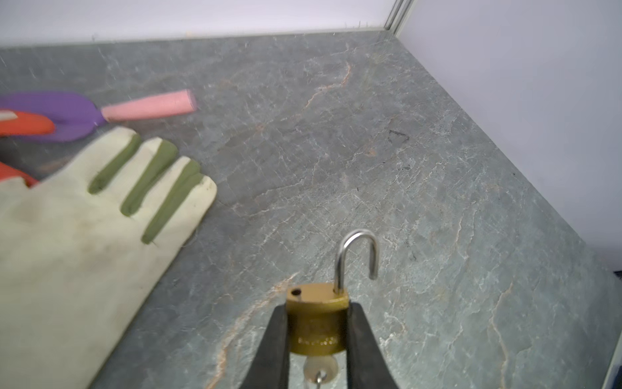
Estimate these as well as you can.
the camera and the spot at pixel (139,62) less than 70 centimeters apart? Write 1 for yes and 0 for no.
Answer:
1
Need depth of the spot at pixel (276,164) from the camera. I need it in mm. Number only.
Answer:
313
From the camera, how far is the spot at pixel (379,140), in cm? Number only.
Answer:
38.8
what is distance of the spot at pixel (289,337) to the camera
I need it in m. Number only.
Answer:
0.083
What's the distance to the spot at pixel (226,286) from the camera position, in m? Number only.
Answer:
0.231
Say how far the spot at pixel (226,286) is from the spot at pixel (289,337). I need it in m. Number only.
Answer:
0.172
